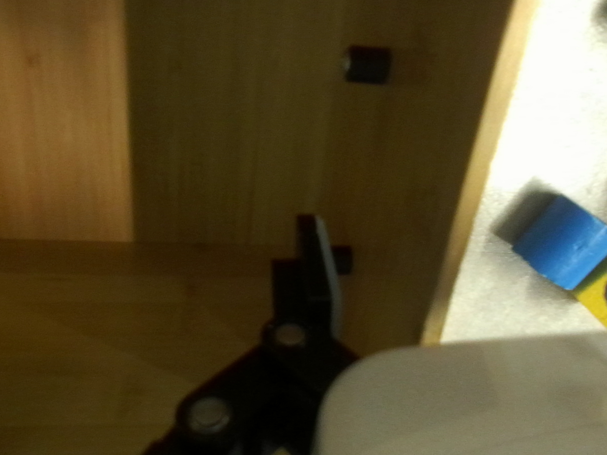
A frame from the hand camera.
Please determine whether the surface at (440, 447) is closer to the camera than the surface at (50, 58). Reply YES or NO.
YES.

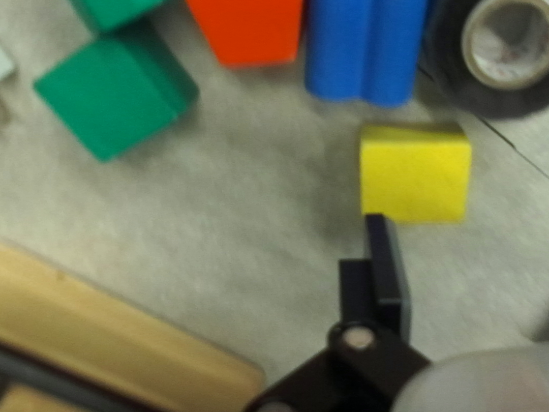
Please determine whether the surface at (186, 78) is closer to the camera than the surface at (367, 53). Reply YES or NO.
NO.

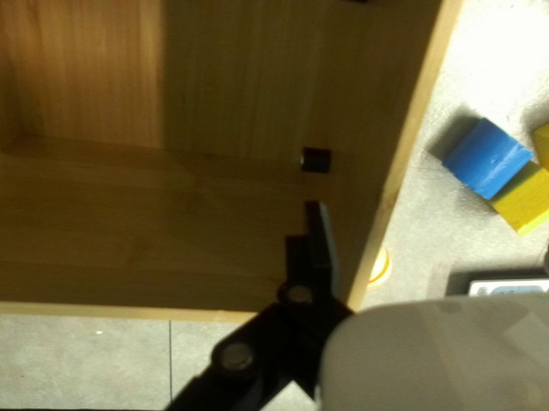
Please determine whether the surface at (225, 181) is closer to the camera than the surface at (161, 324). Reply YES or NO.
YES.

